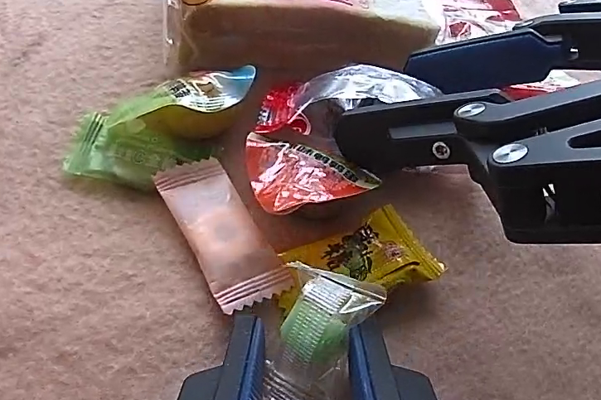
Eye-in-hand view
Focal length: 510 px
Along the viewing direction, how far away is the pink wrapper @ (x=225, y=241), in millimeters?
approx. 139 millimeters

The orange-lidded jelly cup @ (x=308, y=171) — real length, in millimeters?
approx. 35 millimeters

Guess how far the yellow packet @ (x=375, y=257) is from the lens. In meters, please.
approx. 0.140 meters

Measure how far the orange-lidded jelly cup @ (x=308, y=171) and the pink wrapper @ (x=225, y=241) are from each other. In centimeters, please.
approx. 3.1 centimeters

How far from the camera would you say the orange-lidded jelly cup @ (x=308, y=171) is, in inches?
approx. 5.7 inches

